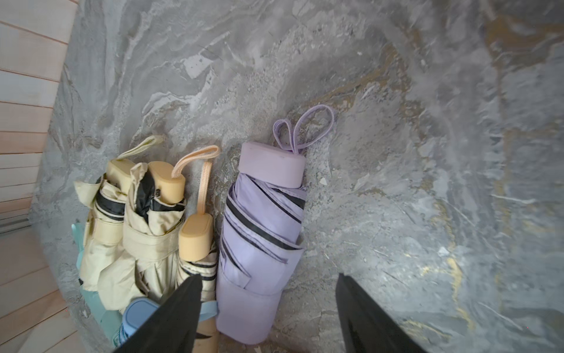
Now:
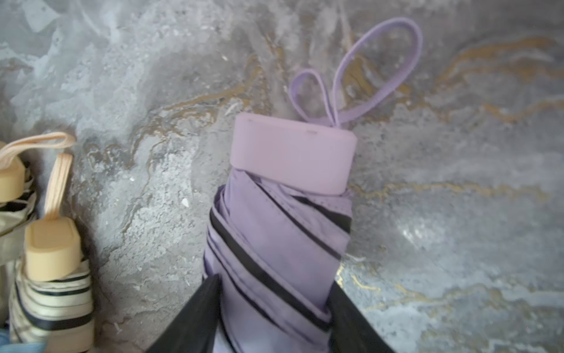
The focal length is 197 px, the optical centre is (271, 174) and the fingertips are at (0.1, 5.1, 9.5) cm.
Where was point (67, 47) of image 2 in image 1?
[217, 82]
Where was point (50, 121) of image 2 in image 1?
[200, 140]
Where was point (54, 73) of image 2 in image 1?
[206, 104]
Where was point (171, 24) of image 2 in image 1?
[309, 41]
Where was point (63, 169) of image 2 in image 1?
[205, 176]
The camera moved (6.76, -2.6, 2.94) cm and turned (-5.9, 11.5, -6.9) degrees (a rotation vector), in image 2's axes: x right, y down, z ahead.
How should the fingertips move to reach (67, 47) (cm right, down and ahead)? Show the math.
Same point in image 1: (217, 82)
Lens distortion: small
With the camera's turn undone = (217, 82) rotated by (5.9, -11.5, 6.9) degrees = (181, 38)
Shift in x = 181 - 67 = 114 px
Pixels from centre = 181 - 271 = -90 px
Depth = (focal length * move right - pixels from centre * move ahead) / shift = (197 * 6.76 - (-90) * 2.94) / 114 = (1331.72 - (-264.6)) / 114 = 1596.32 / 114 = 14.0 cm
Right of the camera ~ -14.5 cm
Down from the camera ~ -8.4 cm
Offset = (right, down, depth) - fingertips = (-14.5, -8.4, 14.0) - (0.1, 5.1, 9.5) = (-14.6, -13.5, 4.5) cm
Would the fingertips close on that exact spot? no
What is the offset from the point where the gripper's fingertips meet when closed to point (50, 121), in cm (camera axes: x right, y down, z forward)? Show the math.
Same point in image 1: (200, 140)
Lens distortion: small
With the camera's turn undone = (200, 140) rotated by (5.9, -11.5, 6.9) degrees = (155, 102)
Shift in x = 155 - 50 = 105 px
Pixels from centre = 155 - 271 = -116 px
Depth = (focal length * move right - pixels from centre * move ahead) / shift = (197 * 6.76 - (-116) * 2.94) / 105 = (1331.72 - (-341.04)) / 105 = 1672.76 / 105 = 15.9 cm
Right of the camera ~ -17.8 cm
Down from the camera ~ -4.0 cm
Offset = (right, down, depth) - fingertips = (-17.8, -4.0, 15.9) - (0.1, 5.1, 9.5) = (-17.9, -9.1, 6.4) cm
Would the fingertips close on that exact spot? no
